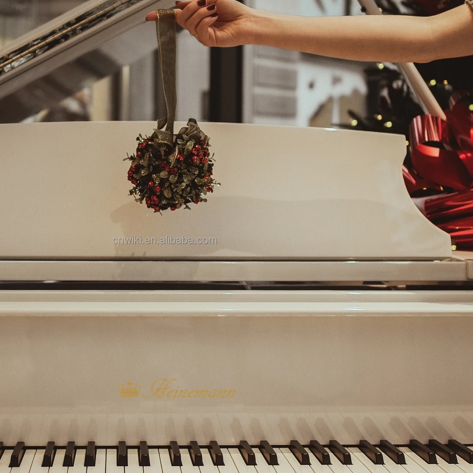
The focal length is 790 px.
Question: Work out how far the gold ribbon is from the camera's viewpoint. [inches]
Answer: 41.6 inches

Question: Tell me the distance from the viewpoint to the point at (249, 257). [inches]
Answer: 43.9 inches

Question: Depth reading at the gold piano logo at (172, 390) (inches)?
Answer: 42.3 inches

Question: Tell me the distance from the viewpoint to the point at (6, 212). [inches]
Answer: 43.8 inches

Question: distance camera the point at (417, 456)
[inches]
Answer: 41.9 inches

